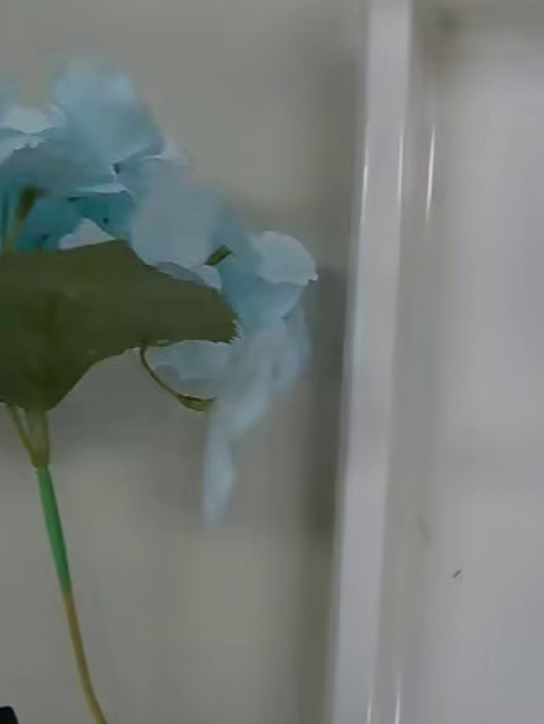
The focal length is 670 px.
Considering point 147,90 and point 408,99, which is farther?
point 147,90

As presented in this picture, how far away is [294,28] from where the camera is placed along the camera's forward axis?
238mm

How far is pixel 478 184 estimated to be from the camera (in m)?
0.222

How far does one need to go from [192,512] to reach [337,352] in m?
0.079

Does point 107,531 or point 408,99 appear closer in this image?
point 408,99

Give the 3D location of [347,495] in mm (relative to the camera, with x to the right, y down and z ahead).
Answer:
(23, 40, 198)

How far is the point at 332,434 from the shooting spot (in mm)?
233

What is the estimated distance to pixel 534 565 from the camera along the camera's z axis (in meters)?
0.215

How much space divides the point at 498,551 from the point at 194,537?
10.8 centimetres

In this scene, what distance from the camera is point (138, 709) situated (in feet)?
0.817

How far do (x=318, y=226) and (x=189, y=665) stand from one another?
167 mm

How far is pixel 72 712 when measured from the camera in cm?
25.6

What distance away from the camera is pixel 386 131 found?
0.195 meters

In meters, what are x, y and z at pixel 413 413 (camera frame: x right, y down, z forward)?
(0.048, 0.018, 0.226)

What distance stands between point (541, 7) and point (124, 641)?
266mm

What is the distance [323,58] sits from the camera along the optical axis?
9.28 inches

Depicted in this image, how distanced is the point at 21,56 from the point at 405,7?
0.152m

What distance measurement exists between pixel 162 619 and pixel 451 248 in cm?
17.0

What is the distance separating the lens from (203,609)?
0.243 meters

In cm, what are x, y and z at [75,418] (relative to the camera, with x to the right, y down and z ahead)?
(-7.4, 2.2, 25.7)
